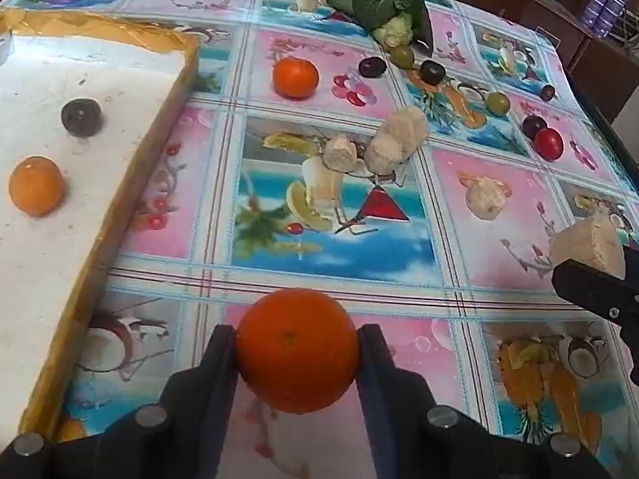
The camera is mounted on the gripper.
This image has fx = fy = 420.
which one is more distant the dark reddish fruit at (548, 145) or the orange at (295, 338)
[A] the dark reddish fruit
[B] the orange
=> [A] the dark reddish fruit
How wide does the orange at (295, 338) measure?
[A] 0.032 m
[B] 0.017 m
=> [A] 0.032 m
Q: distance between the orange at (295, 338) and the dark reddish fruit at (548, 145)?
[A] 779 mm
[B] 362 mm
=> [B] 362 mm
